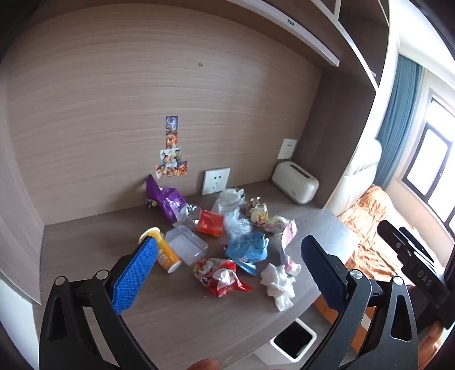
> Hey, how wide's the blue wrapper @ (247, 249) in centimetres? Leave out the unit.
8.0
> Depth to the blue wrapper @ (247, 249), please. [centimetres] Leave out the unit.
33.4
